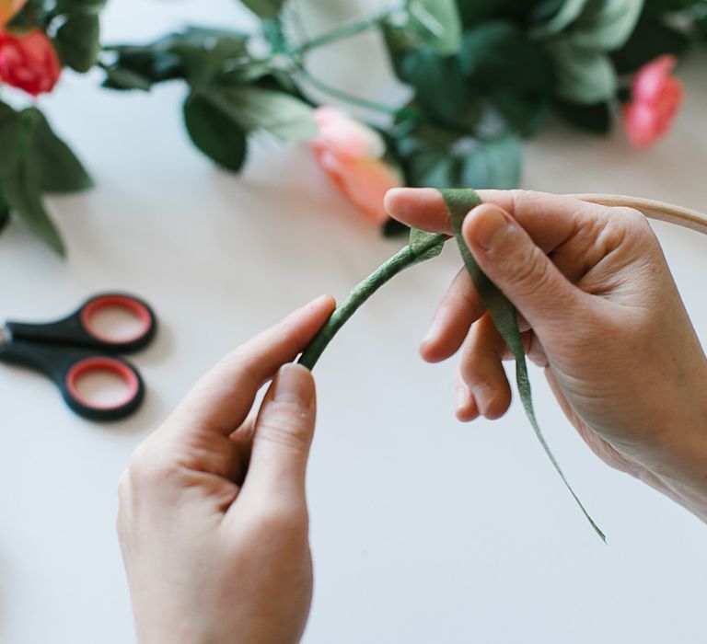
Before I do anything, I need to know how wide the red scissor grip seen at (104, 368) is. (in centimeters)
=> It's about 2.7 centimeters across.
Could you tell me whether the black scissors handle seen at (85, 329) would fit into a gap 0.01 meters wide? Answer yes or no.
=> No.
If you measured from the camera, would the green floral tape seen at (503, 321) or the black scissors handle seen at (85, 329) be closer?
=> That would be the green floral tape.
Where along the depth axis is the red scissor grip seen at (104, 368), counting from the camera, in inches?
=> 27.8 inches.
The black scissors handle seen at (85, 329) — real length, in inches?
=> I'd put the black scissors handle seen at (85, 329) at 2.8 inches.
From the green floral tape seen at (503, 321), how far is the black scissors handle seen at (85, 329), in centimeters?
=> The distance is about 24.1 centimeters.
